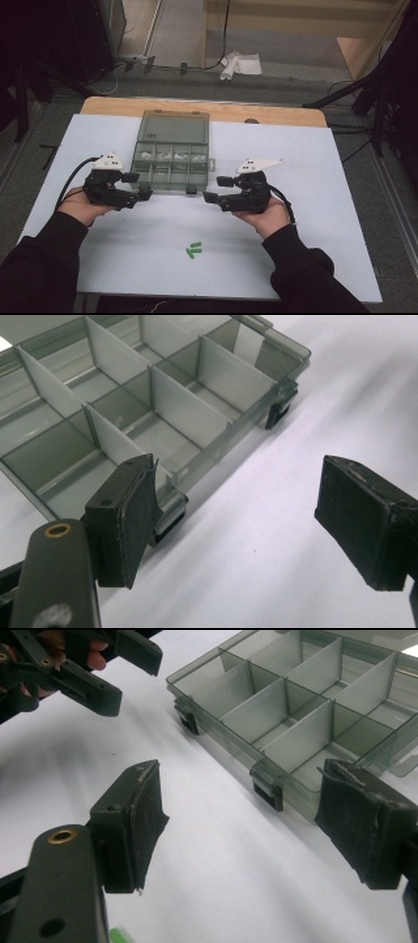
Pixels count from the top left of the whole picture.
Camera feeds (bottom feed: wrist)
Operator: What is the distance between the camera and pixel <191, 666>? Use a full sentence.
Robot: In this image, the depth of pixel <191, 666> is roughly 28.1 cm.
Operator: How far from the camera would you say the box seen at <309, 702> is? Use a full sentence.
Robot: The camera sees the box seen at <309, 702> at a depth of 21.3 cm.
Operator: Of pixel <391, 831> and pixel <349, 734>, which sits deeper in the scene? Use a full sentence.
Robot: Looking at pixel <391, 831> and pixel <349, 734>, the one further back is pixel <349, 734>.
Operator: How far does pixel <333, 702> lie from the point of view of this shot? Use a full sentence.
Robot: The distance between the camera and pixel <333, 702> comes out to 19.0 cm.
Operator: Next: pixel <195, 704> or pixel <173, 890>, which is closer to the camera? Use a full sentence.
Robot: In this photo, of pixel <195, 704> and pixel <173, 890>, the one closer to the camera is pixel <173, 890>.
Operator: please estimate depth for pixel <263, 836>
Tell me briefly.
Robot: Pixel <263, 836> is at a depth of 19.1 cm.
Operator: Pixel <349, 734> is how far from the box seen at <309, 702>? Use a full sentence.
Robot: Measured in 3D, the distance from the box seen at <309, 702> to pixel <349, 734> is 4.0 cm.
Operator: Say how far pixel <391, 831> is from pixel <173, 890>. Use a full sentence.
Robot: The direct distance between pixel <391, 831> and pixel <173, 890> works out to 14.9 cm.
